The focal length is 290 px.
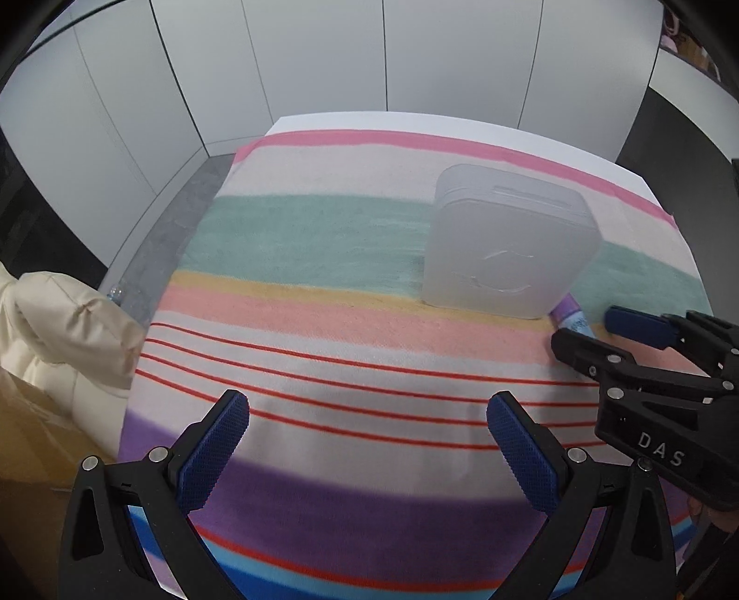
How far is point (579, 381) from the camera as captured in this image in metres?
0.132

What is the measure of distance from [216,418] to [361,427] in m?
0.073

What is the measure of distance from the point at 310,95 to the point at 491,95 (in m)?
0.637

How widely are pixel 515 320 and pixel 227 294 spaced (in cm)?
18.2

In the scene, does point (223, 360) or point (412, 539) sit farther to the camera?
point (223, 360)

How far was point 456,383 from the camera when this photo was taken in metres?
0.139

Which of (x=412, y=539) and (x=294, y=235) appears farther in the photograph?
(x=294, y=235)

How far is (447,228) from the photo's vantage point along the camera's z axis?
0.367 feet

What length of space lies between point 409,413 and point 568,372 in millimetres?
100

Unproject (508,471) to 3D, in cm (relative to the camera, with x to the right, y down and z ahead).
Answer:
(7.1, 8.6, 11.4)

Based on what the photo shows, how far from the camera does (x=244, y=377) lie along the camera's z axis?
0.144 meters

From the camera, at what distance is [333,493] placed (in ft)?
0.373

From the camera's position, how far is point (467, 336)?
151mm

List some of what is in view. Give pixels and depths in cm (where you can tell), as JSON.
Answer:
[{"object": "purple cap", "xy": [566, 305], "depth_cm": 14.1}, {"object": "brown cardboard box", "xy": [28, 453]}, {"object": "striped cloth", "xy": [322, 331], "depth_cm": 15.6}, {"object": "frosted plastic box", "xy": [511, 251], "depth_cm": 11.2}, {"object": "cream padded jacket", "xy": [57, 331]}]

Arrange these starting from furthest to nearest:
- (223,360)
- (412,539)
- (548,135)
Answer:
(548,135)
(223,360)
(412,539)

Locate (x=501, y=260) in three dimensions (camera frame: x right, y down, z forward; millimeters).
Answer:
(59, -18, 119)

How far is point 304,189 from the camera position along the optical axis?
218mm

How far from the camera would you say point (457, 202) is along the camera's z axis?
10.1cm
